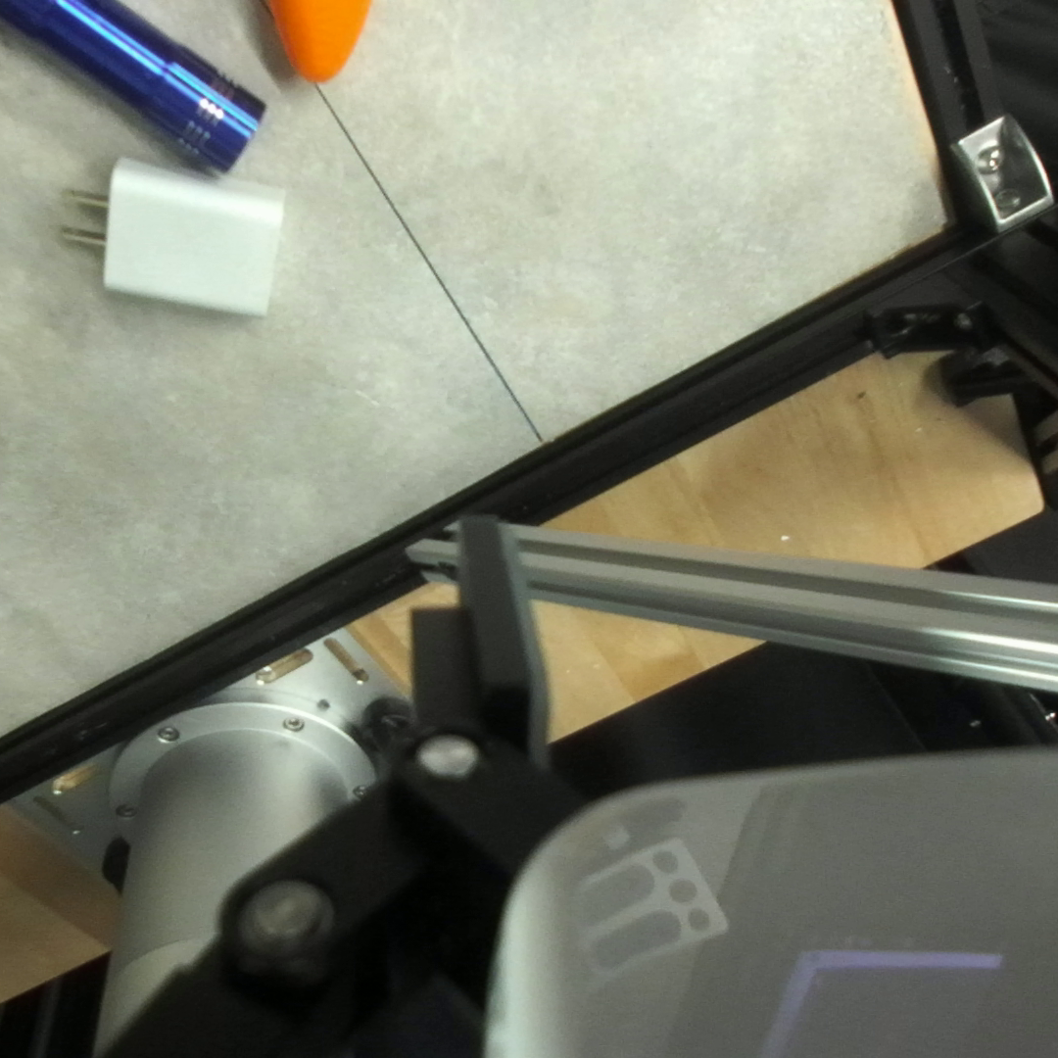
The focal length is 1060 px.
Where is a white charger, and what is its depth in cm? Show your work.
Pixel: (193, 225)
Opposite edges: (159, 298), (181, 174)
Apparent size = sqrt((181 - 159)^2 + (298 - 174)^2) = 126 px
Physical size ≈ 3.9 cm
Depth = focal length * physical size / apparent size = 1060 * 3.9 / 126 = 32.8 cm
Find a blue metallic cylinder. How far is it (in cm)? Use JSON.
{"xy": [102, 45], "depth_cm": 29.9}
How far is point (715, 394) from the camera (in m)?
0.382
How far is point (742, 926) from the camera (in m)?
0.071
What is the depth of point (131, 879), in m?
0.416
